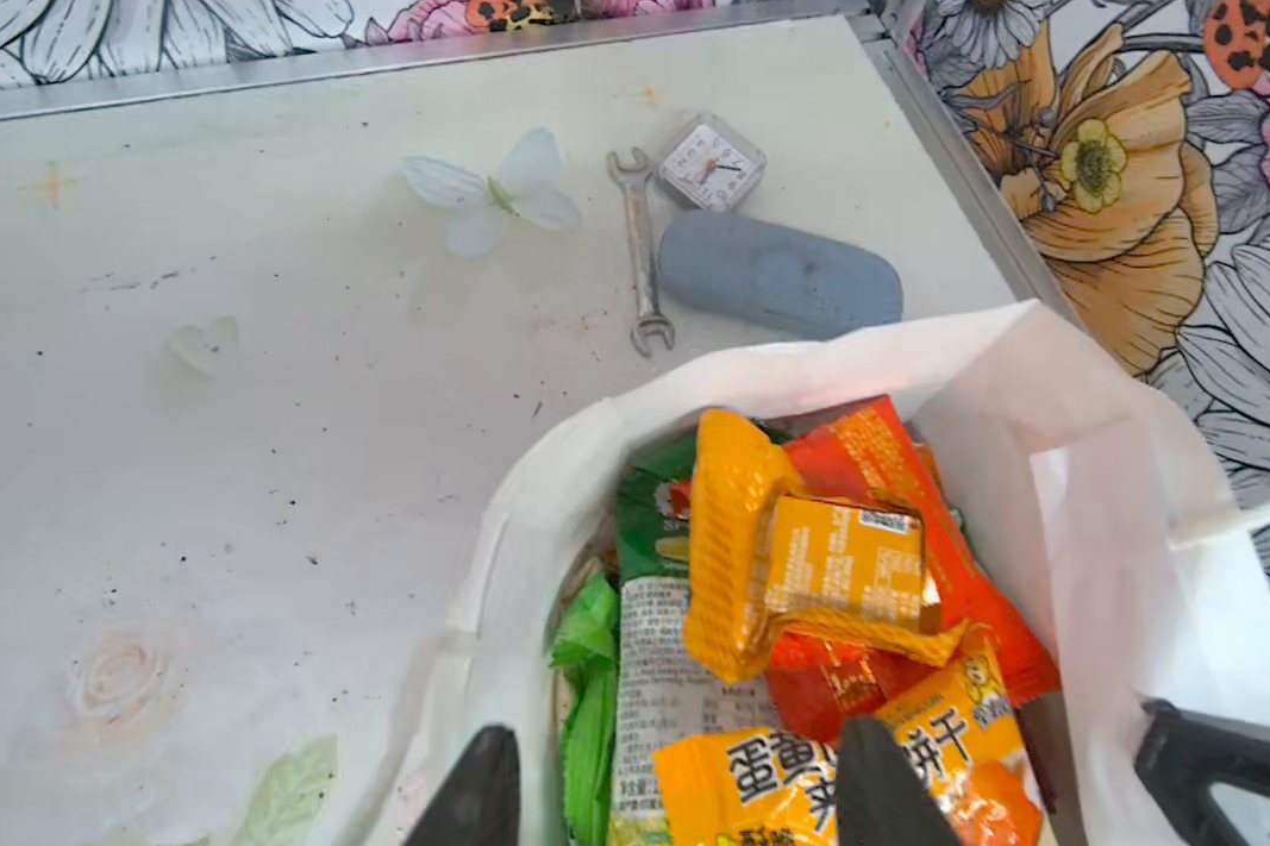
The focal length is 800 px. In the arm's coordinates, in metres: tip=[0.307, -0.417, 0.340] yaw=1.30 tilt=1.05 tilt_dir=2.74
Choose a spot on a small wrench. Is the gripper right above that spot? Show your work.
Small wrench: pixel (652, 324)
Where the gripper would land: (552, 831)
Gap right in the picture ≈ 0.057 m
Gap up in the picture ≈ 0.259 m
Picture right, in the arm's axes = (cos(yaw), sin(yaw)) = (cos(1.30), sin(1.30)) = (0.267, 0.964)
Picture up, in the arm's axes = (-sin(yaw), cos(yaw)) = (-0.964, 0.267)
Move = gap right × picture right + gap up × picture up = 0.057 × (0.267, 0.964) + 0.259 × (-0.964, 0.267) = (-0.234, 0.124) m
Goal = tip + move = (0.307, -0.417) + (-0.234, 0.124) = (0.073, -0.293) m
Length of the move = √((-0.234)² + 0.124²) = 0.265 m
Lined up (within 0.02 m)? 0.265 ≥ 0.02, so no
